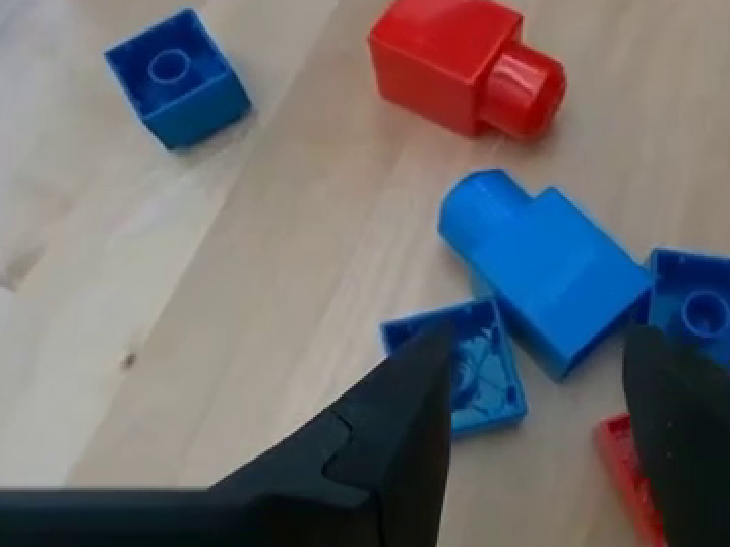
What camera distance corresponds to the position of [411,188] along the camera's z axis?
213 mm

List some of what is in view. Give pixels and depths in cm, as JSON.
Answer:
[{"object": "red block", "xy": [466, 57], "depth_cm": 19.0}, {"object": "blue block", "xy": [554, 273], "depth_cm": 16.4}]

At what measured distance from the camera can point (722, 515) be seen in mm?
67

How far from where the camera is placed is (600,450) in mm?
174

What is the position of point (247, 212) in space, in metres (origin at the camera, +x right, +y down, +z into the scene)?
(-0.037, -0.020, 0.220)

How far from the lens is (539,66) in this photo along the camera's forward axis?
7.42 inches

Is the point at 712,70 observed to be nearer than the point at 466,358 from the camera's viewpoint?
No

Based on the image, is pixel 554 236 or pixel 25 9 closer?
pixel 554 236

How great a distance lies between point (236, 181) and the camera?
224 mm

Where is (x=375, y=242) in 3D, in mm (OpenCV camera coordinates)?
(4, -10, 209)

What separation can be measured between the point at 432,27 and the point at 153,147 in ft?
0.338

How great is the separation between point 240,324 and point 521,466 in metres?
0.093

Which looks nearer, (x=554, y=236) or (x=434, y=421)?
(x=434, y=421)

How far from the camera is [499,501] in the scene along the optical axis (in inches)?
7.00

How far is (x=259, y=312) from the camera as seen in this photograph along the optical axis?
208mm

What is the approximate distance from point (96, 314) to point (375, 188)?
0.306 feet

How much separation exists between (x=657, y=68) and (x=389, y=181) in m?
0.101

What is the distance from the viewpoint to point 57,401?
210 millimetres
